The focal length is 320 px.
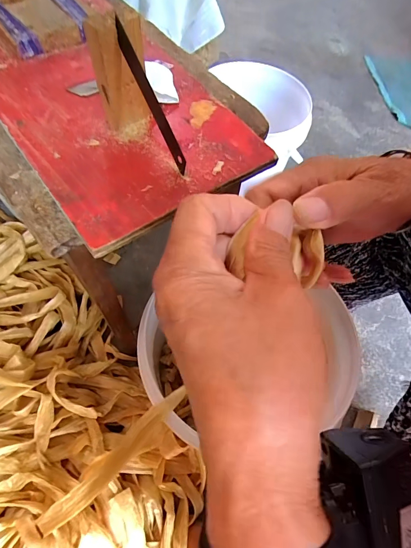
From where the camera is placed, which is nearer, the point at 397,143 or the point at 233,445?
the point at 233,445

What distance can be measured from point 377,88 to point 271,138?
0.791 meters

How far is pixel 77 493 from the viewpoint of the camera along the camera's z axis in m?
0.372

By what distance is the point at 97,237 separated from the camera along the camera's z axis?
0.712ft

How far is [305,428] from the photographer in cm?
10.5

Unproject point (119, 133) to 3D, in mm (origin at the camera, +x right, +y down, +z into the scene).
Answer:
(-69, -113, 261)

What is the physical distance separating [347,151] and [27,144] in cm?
96.6

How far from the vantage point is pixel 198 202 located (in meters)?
0.149

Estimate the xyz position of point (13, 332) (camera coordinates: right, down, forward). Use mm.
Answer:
(-319, 97, 536)

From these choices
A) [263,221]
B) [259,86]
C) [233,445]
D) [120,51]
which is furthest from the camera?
[259,86]

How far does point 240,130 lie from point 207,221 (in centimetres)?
16.2

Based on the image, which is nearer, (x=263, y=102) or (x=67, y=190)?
(x=67, y=190)

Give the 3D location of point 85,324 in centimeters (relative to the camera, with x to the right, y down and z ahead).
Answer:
(-22.0, 9.3, 59.3)

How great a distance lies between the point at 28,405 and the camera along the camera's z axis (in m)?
0.473

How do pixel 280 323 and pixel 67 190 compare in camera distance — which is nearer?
pixel 280 323

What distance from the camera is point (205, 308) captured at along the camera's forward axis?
0.390ft

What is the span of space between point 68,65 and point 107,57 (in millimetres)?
114

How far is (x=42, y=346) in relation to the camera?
0.565 m

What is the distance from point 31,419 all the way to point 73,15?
20.18 inches

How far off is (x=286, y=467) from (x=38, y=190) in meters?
0.243

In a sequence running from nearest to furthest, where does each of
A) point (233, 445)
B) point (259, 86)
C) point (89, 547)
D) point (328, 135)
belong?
point (233, 445), point (89, 547), point (259, 86), point (328, 135)

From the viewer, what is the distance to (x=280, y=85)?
27.66 inches

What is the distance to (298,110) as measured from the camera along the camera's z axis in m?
0.779
